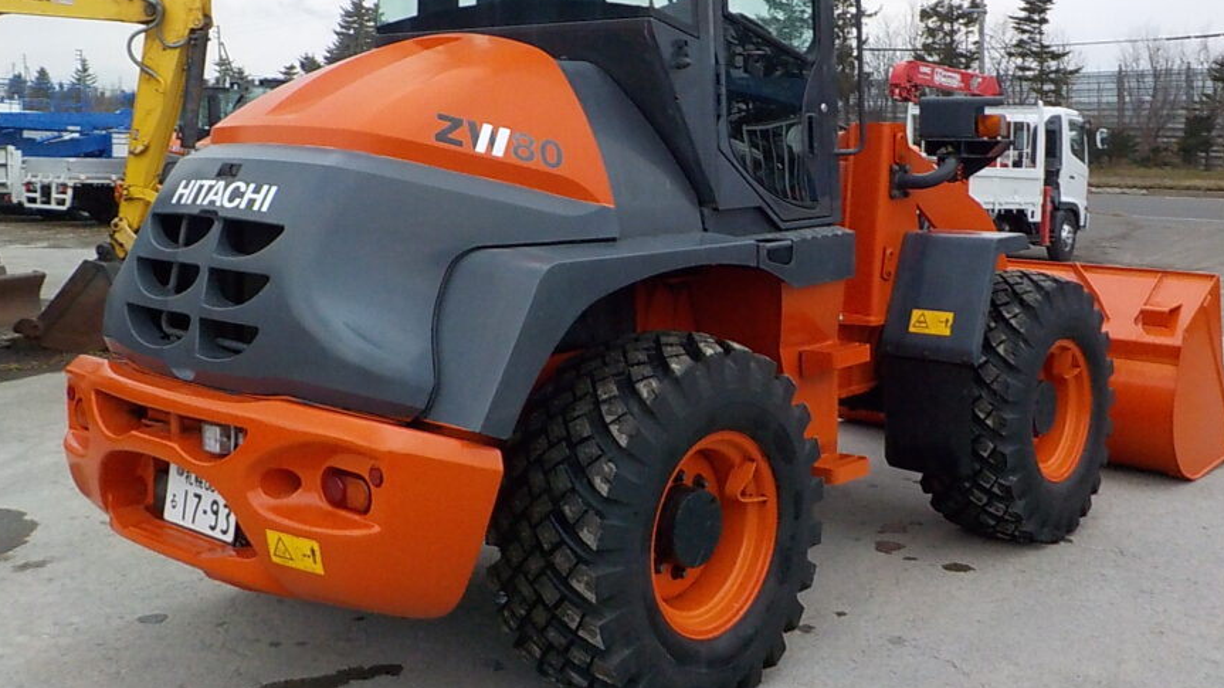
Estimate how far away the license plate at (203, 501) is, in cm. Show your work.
Opposite edges: (164, 491), (236, 519)
Actual size ≈ 19.1 cm
Apparent size = √((236 - 164)² + (519 - 491)²) = 77 px
Focal length ≈ 1260 px
Depth = focal length × actual size / apparent size = 1260 × 19.1 / 77 = 312.5 cm
